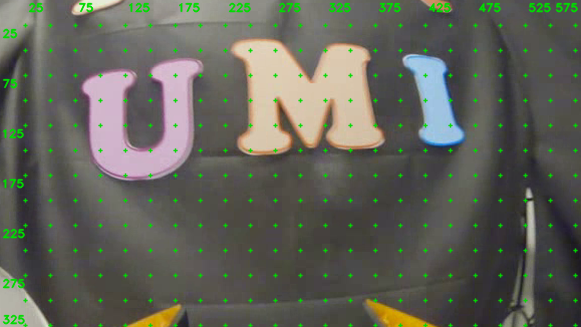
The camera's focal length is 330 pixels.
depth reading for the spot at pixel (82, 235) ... 652 mm
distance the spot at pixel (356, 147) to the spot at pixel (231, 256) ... 409 mm
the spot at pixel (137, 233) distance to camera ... 674 mm
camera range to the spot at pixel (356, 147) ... 773 mm
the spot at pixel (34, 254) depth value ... 593 mm
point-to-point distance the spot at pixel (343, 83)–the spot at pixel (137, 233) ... 645 mm
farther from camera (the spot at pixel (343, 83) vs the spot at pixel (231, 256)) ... the spot at pixel (343, 83)
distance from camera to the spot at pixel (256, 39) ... 800 mm
